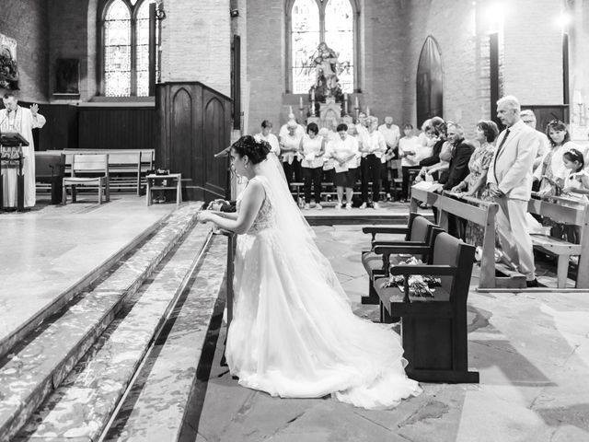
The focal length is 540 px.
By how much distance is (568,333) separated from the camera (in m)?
3.62

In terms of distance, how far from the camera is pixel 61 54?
49.8 feet

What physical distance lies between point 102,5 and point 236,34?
6.47 metres

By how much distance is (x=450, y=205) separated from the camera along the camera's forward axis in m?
5.62

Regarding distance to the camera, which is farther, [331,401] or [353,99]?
[353,99]

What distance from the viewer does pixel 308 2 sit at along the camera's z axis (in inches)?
631

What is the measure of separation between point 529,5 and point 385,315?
29.9 ft

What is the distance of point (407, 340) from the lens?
292cm

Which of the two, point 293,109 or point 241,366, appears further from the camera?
point 293,109

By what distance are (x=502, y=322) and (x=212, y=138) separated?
20.0 feet

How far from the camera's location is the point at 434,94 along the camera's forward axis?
41.5ft

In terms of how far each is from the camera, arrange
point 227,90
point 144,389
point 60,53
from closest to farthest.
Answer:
point 144,389 → point 227,90 → point 60,53

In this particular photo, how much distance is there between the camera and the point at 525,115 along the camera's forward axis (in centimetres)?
708

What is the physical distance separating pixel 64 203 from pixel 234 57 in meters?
4.33

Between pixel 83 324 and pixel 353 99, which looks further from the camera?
pixel 353 99

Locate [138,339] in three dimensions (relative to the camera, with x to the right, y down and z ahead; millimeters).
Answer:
(-861, 653, 2980)

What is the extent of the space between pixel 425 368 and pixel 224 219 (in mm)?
1358

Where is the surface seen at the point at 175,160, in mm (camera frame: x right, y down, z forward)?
(-1903, -962, 8617)

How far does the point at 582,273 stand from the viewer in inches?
191

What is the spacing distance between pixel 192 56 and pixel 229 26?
916mm

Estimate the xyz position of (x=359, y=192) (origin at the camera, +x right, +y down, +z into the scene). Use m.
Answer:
(1.30, -0.56, 10.84)

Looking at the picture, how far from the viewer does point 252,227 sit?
3.10m

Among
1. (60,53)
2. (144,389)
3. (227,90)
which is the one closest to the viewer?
(144,389)
